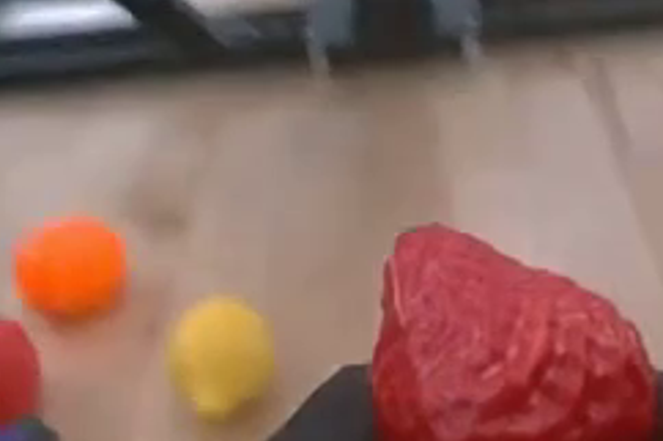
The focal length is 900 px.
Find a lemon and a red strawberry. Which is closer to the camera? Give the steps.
Lemon: at (220, 354), depth: about 35.2 cm
Red strawberry: at (510, 365), depth: about 8.7 cm
Depths: 8.7 < 35.2
Closer to the camera: red strawberry
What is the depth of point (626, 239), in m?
0.447
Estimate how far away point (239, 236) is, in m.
0.480
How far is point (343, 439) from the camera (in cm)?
8.3
